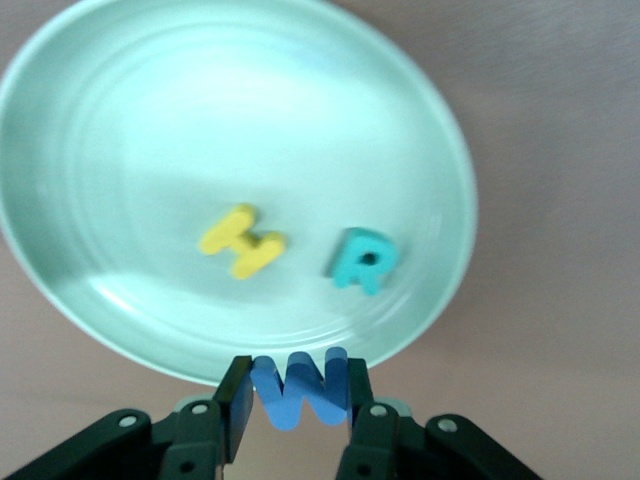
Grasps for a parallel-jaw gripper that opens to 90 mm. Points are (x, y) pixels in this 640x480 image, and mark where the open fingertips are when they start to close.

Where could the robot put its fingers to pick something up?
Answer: [[208, 266], [281, 207]]

